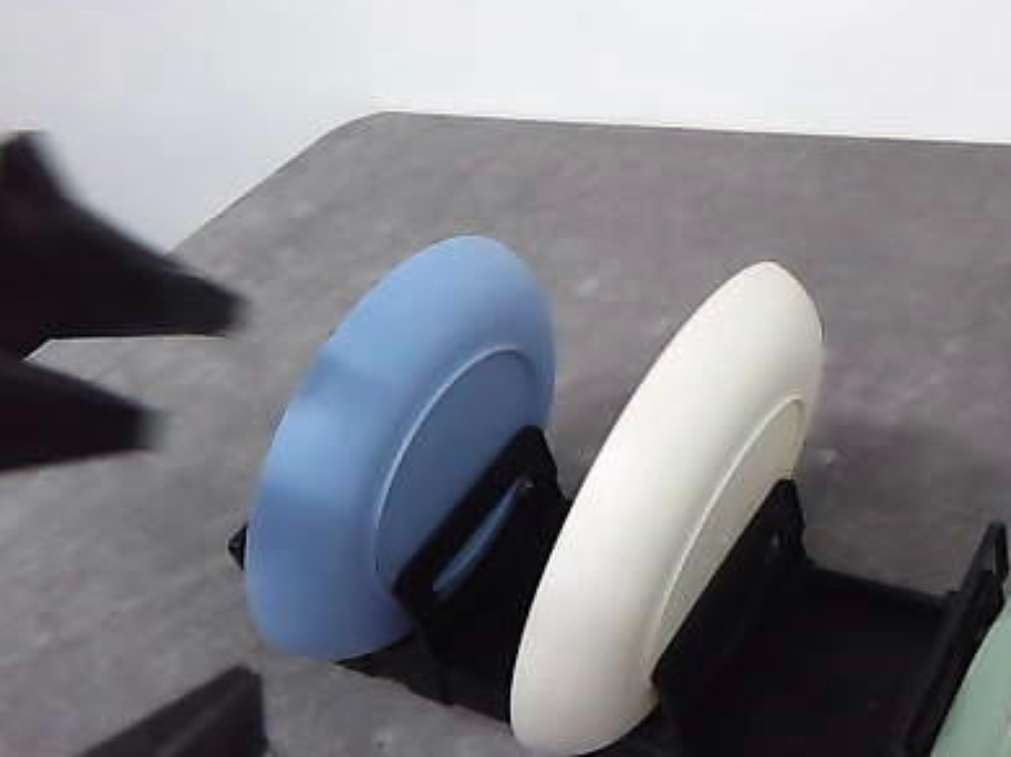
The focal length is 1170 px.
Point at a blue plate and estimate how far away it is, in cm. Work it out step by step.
Location: (439, 366)
Opposite edges: (268, 636), (517, 260)
Span in pixels = √((517 − 268)² + (636 − 260)²) = 451 px
Actual span ≈ 18.4 cm
Depth = focal length × actual span / span in pixels = 1170 × 18.4 / 451 = 47.7 cm
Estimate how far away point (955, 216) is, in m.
0.710
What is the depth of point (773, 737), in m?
0.465
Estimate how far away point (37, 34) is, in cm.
135.5
